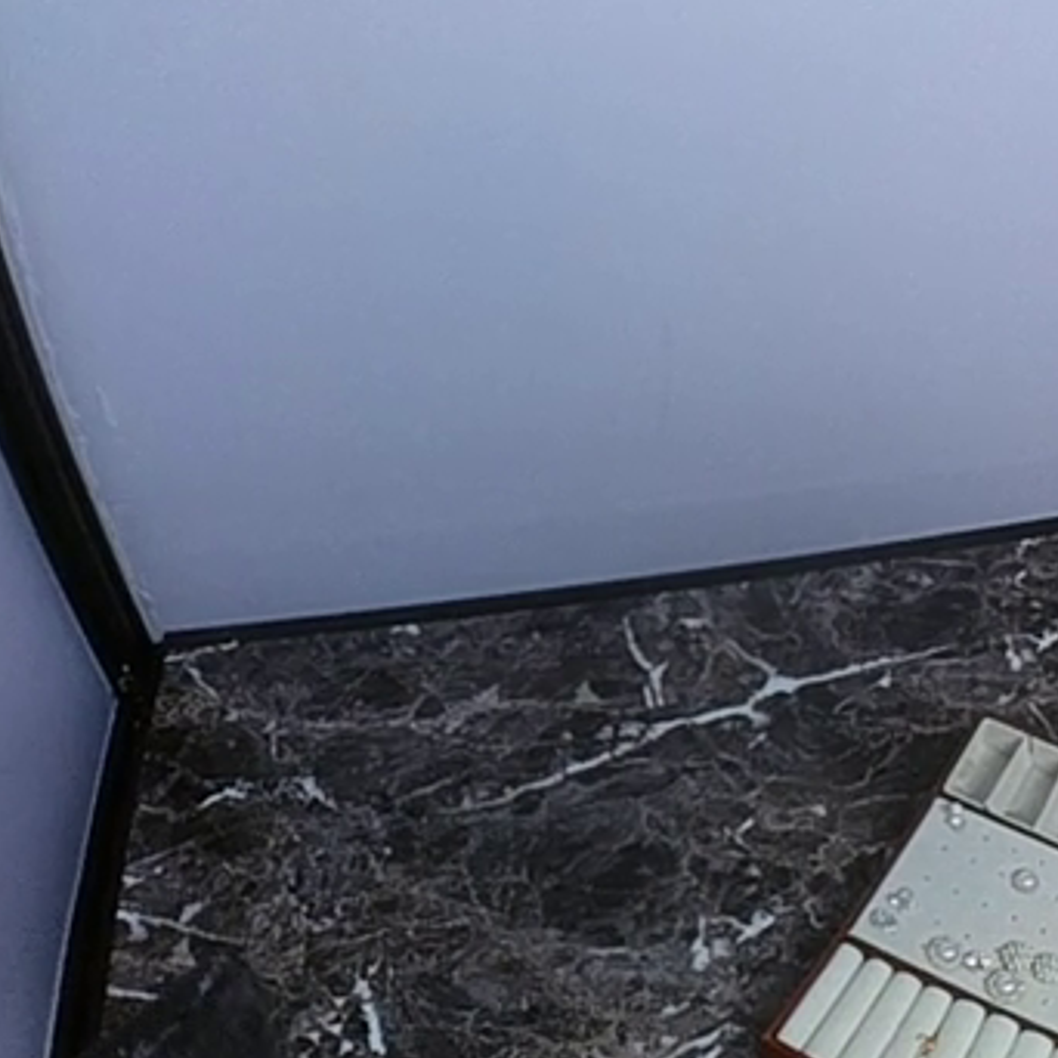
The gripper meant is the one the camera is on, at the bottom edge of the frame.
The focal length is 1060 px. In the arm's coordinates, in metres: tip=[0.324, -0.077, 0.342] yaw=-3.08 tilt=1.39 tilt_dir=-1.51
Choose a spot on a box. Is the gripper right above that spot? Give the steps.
Box: at (969, 1000)
Spot straight below the gripper: below the picture
Offset right in the picture ~ 0.110 m
Offset up in the picture ~ 0.148 m
Picture right, in the arm's axes = (cos(yaw), sin(yaw)) = (cos(-3.08), sin(-3.08)) = (-0.998, -0.062)
Picture up, in the arm's axes = (-sin(yaw), cos(yaw)) = (0.062, -0.998)
Move = offset right * picture right + offset up * picture up = 0.110 * (-0.998, -0.062) + 0.148 * (0.062, -0.998) = (-0.101, -0.155) m
Goal = tip + move = (0.324, -0.077) + (-0.101, -0.155) = (0.223, -0.232) m
Length of the move = sqrt((-0.101)**2 + (-0.155)**2) = 0.185 m
Lined up (within 0.02 m)? 0.185 >= 0.02, so no
